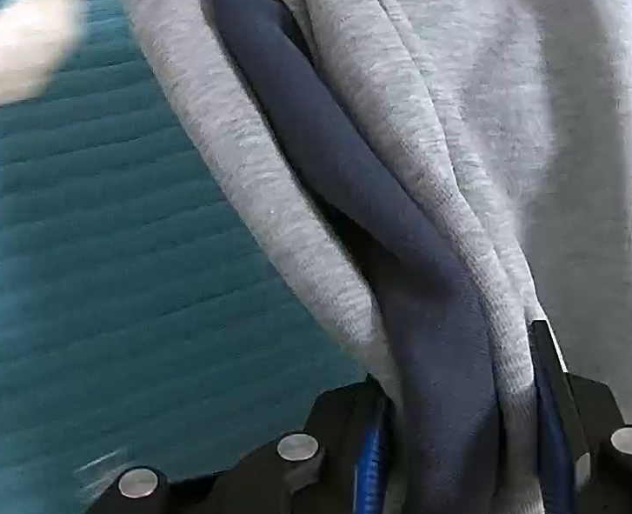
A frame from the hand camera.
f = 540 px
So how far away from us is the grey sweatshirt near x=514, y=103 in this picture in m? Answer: 0.152
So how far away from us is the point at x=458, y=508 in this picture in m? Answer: 0.101
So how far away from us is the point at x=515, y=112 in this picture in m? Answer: 0.152
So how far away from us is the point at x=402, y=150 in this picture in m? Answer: 0.112
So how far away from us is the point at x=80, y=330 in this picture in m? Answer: 0.326
